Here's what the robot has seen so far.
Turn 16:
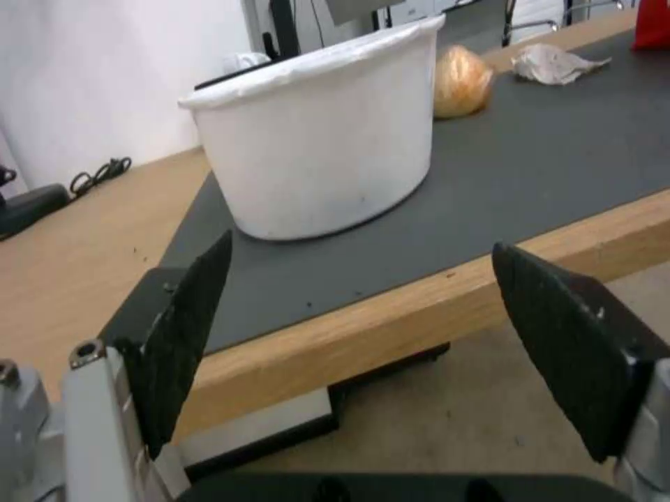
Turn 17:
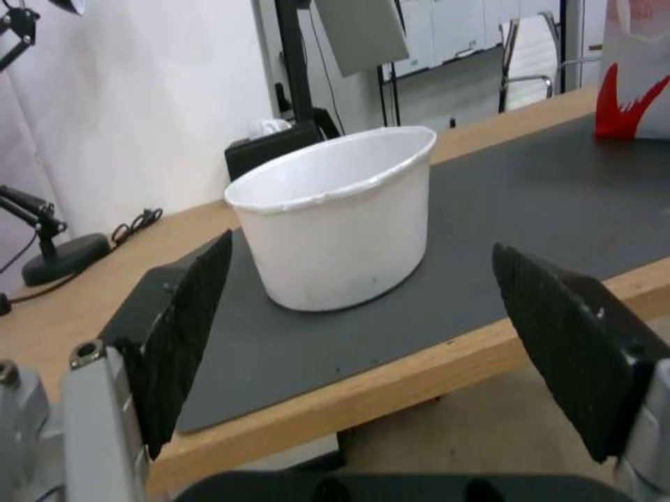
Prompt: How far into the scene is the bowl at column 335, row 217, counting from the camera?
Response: 281mm

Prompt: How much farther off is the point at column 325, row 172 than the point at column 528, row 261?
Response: 376mm

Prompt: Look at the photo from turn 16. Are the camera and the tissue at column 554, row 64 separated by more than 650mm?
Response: no

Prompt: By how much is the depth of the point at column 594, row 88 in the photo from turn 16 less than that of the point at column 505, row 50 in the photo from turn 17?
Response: 2003mm

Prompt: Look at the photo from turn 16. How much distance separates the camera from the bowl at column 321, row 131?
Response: 211mm

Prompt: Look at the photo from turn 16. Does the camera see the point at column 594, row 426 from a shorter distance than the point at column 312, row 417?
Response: yes

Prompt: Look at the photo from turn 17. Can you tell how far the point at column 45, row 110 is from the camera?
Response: 760mm

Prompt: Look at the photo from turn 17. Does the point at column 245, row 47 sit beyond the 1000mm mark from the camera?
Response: no

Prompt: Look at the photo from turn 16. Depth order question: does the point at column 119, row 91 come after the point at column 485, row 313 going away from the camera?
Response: yes

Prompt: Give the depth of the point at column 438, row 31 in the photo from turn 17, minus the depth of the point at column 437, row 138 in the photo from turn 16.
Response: 2454mm

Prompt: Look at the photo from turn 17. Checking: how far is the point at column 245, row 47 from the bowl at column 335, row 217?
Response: 638mm

